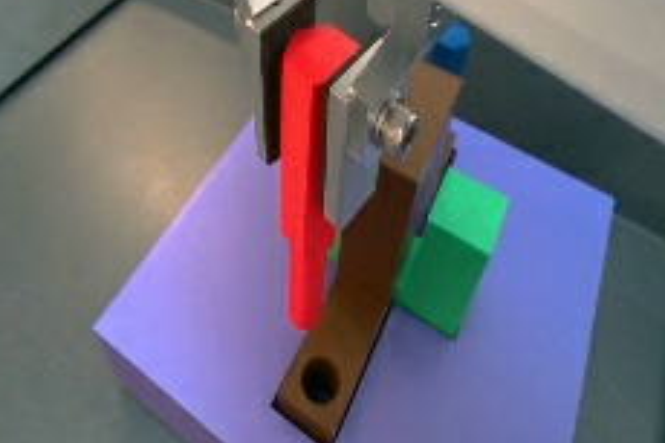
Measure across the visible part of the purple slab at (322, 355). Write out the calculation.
Actual size ≈ 24.6 cm
Opposite edges: (104, 318), (576, 400)
Apparent size = √((576 - 104)² + (400 - 318)²) = 479 px
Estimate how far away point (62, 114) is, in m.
0.391
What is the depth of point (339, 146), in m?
0.123
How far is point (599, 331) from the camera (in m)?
0.307
